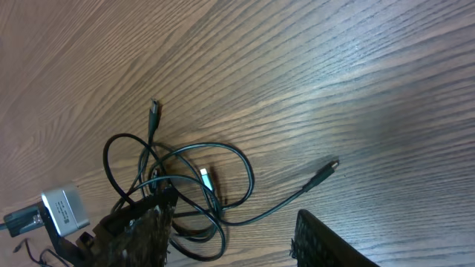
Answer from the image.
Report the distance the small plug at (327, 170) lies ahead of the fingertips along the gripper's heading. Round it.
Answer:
Looks like 13 centimetres.
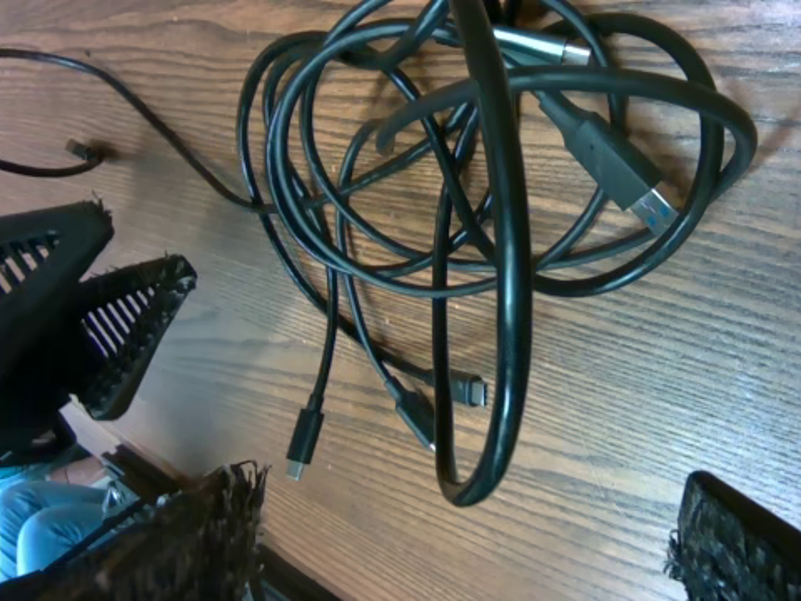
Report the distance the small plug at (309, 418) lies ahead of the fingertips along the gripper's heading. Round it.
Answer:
Looks like 15 centimetres.
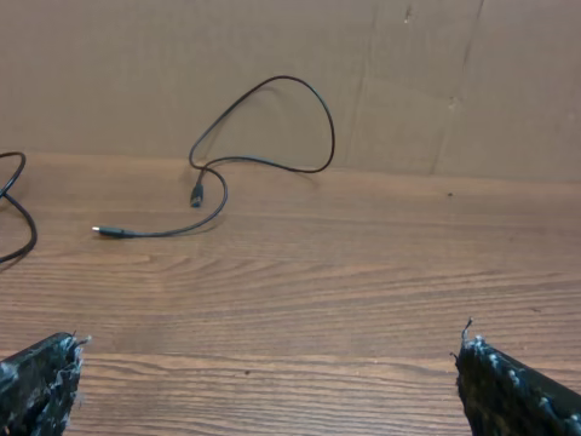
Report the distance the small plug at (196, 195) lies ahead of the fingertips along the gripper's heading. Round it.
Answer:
Looks like 39 centimetres.
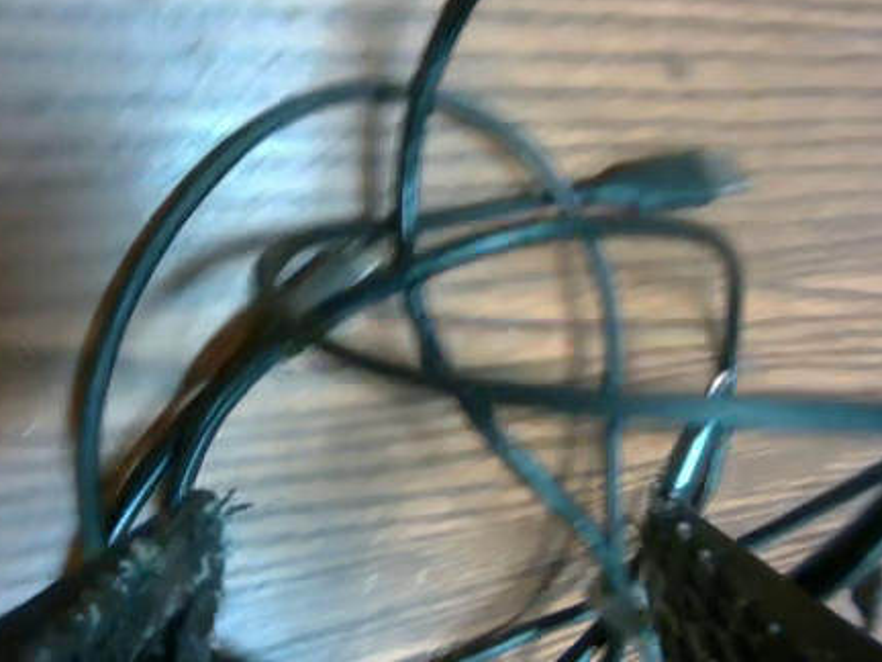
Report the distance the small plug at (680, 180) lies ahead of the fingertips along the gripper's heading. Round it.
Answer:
Looks like 11 centimetres.
